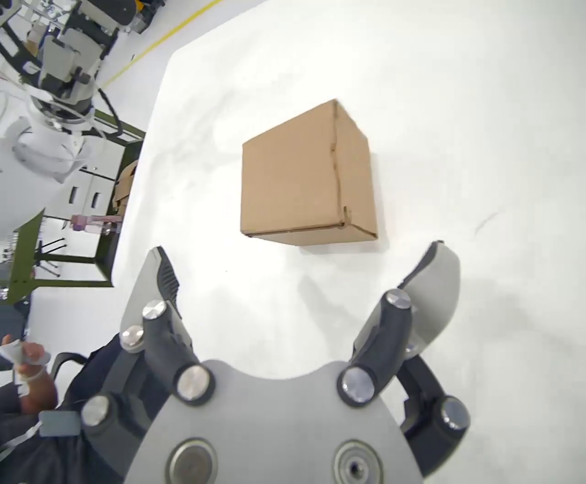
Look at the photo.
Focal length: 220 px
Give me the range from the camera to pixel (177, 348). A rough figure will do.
66 mm
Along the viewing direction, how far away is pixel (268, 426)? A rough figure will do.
49 mm
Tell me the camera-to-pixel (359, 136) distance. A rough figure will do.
173 mm
